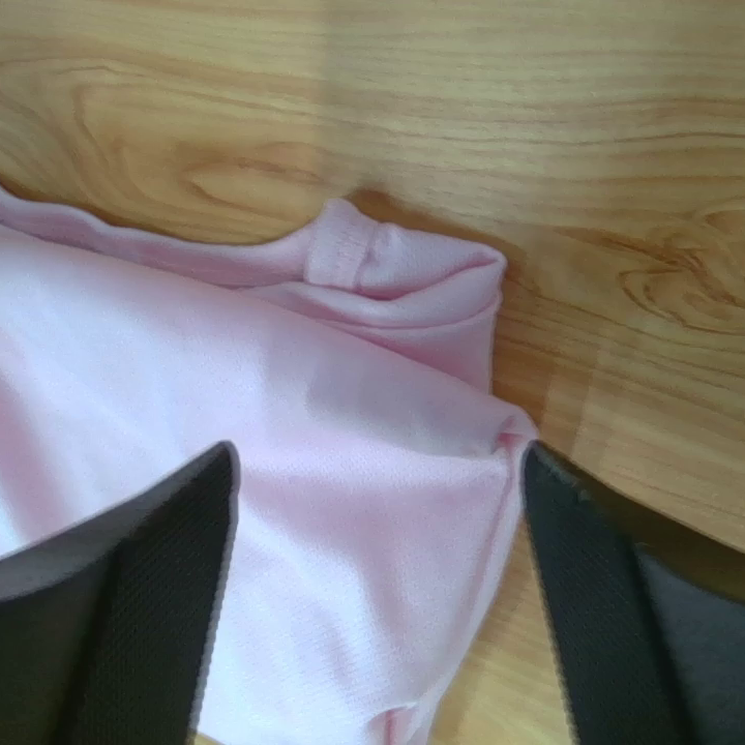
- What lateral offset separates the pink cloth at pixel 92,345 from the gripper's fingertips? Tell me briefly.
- 3.4 inches left to line up with the pink cloth at pixel 92,345.
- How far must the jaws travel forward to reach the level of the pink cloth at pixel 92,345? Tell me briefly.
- Roughly 2.0 inches ahead of the tips.
